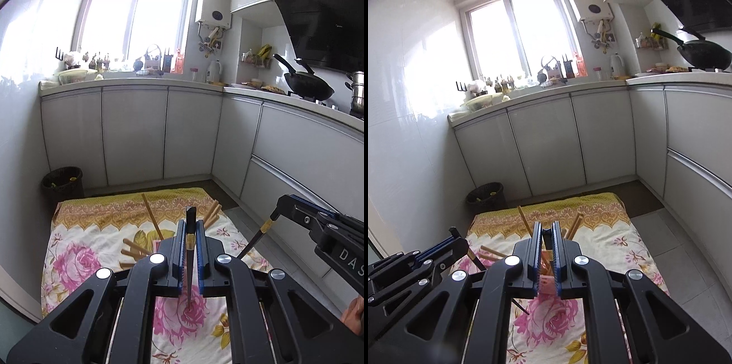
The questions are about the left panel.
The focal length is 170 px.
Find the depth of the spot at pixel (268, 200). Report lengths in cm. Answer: It's about 87 cm away.
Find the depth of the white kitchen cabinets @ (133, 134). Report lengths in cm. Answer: It's about 102 cm away.
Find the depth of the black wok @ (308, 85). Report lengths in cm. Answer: It's about 64 cm away.
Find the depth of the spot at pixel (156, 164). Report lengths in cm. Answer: It's about 119 cm away.
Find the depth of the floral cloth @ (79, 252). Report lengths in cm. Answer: It's about 40 cm away.
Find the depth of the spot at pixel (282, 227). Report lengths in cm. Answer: It's about 78 cm away.
